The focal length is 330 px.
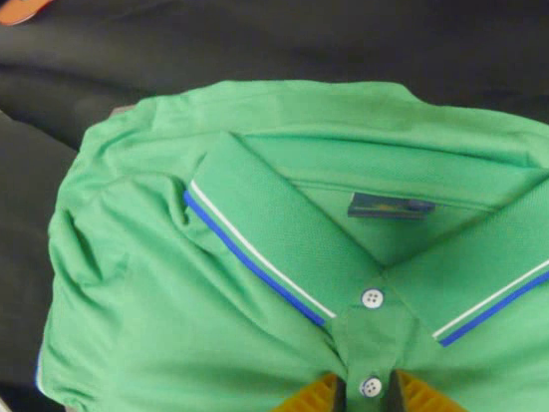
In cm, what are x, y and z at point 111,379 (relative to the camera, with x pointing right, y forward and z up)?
(-12.5, 17.6, -12.3)

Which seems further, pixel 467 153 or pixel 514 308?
pixel 467 153

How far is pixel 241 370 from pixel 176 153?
0.524ft

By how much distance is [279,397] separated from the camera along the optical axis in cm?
13.9

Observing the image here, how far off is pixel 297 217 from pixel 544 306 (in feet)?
0.458

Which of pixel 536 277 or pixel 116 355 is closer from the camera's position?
pixel 536 277

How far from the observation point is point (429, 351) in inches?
5.07

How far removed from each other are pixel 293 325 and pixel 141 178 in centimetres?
15.1

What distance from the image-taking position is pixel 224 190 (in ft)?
0.604

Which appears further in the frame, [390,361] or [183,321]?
[183,321]

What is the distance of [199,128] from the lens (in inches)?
8.75

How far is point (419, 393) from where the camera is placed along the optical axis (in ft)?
0.327

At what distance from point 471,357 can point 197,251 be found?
0.160 m

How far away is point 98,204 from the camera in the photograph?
0.221 metres

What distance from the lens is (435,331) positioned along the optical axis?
0.420ft

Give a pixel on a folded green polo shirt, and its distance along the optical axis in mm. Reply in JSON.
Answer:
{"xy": [175, 325], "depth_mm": 172}

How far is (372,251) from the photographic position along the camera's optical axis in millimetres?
157

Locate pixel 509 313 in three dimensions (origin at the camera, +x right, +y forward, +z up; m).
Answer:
(0.111, 0.119, -0.058)
